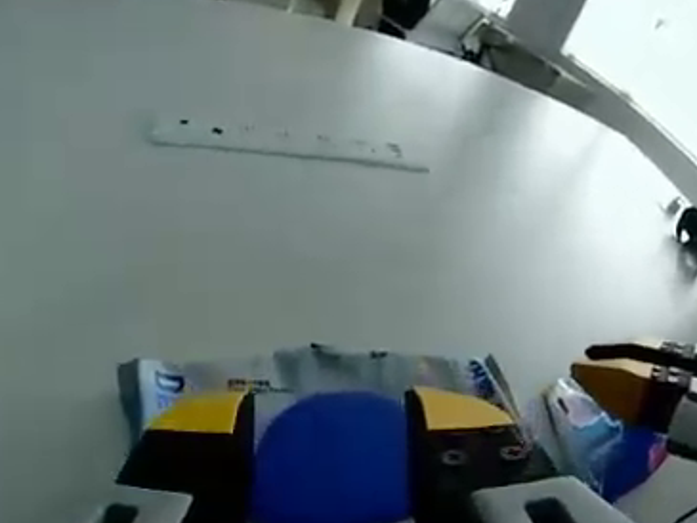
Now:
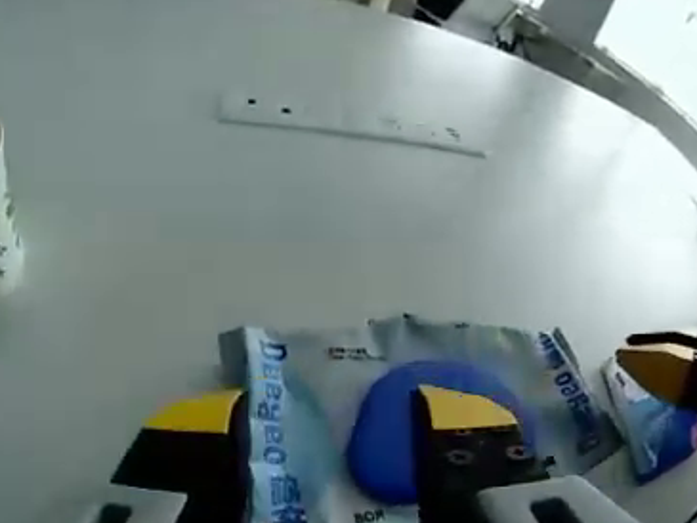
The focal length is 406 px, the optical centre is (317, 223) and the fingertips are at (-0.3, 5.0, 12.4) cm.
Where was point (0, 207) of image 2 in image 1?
out of view
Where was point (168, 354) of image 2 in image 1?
[79, 381]
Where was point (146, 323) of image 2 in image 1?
[59, 351]
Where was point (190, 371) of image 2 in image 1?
[96, 398]
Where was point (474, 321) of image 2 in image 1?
[393, 350]
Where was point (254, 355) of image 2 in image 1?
[148, 387]
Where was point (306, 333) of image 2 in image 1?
[206, 363]
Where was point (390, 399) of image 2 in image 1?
[299, 430]
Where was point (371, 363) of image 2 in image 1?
[275, 395]
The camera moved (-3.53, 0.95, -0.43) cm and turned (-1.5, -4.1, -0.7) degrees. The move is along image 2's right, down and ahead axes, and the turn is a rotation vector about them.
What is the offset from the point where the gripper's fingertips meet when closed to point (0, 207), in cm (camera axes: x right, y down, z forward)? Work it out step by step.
Match in image 1: out of view, so can't triangulate
Depth ≈ 14.5 cm
Right of the camera ≈ -14.6 cm
Down from the camera ≈ -0.8 cm
From the fingertips = (right, down, depth) − fingertips = (-14.6, -0.8, 14.5) − (-0.3, 5.0, 12.4) = (-14.3, -5.8, 2.1) cm
Is that point where the fingertips would close? no
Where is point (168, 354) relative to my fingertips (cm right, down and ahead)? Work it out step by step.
Match in image 1: (79, 381)
Lens distortion: too large to triangulate
Depth ≈ 17.9 cm
Right of the camera ≈ -7.1 cm
Down from the camera ≈ 6.3 cm
From the fingertips = (right, down, depth) − fingertips = (-7.1, 6.3, 17.9) − (-0.3, 5.0, 12.4) = (-6.8, 1.3, 5.5) cm
Is that point where the fingertips would close? no
